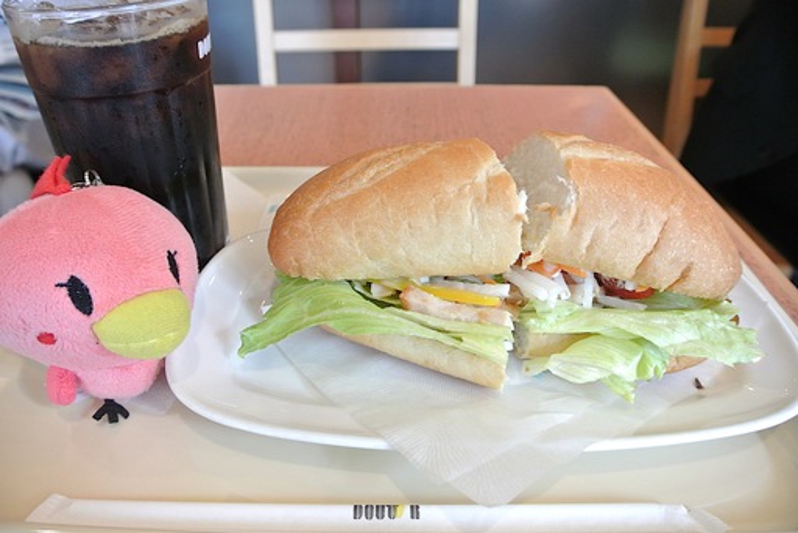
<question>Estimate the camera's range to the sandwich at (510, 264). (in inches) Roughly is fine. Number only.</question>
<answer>15</answer>
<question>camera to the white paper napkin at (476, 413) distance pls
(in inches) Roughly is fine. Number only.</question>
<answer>14</answer>
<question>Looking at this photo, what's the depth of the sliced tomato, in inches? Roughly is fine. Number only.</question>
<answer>15</answer>
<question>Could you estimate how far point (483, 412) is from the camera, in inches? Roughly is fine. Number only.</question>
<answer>14</answer>
